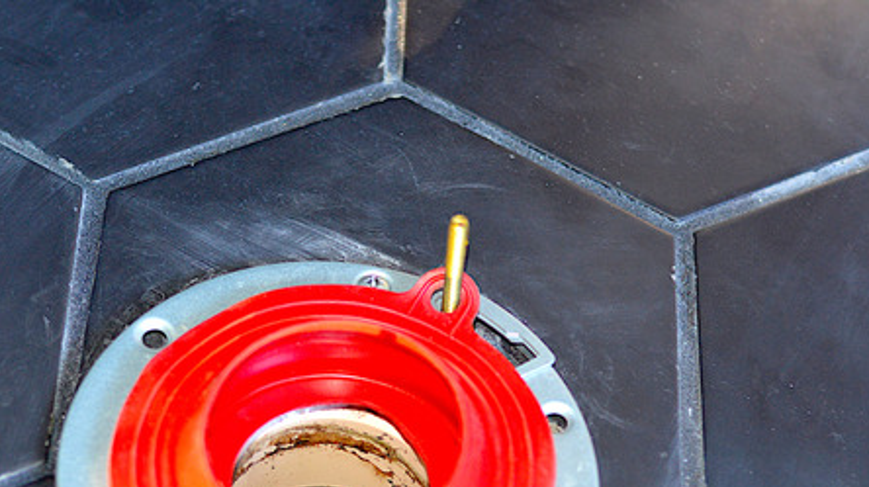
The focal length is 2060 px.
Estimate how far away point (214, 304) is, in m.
0.672
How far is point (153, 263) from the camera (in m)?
0.683
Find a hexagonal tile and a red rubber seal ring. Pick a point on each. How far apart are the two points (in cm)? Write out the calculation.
Hexagonal tile: at (400, 225), depth ≈ 70.2 cm
Red rubber seal ring: at (333, 372), depth ≈ 65.7 cm
Gap across the image ≈ 5.5 cm
Depth gap = 70.2 - 65.7 = 4.5 cm
Distance = sqrt(gap across the image^2 + depth gap^2) = sqrt(5.5^2 + 4.5^2) = 7.1 cm
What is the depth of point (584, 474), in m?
0.643
